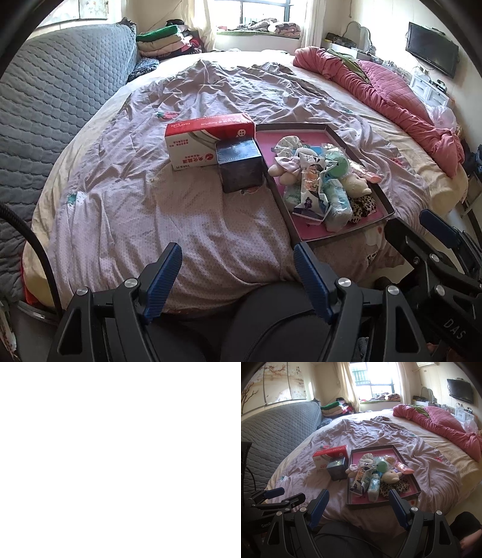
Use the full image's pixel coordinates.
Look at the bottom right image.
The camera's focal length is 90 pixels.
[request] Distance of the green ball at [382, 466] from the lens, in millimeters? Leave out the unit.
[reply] 292
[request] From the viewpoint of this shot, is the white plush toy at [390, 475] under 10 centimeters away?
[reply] no
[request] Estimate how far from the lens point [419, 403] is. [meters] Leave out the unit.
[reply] 2.024
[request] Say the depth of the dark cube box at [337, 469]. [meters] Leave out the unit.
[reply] 0.356
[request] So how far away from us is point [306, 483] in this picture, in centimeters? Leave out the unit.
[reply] 37.1
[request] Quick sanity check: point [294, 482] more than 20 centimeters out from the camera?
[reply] yes
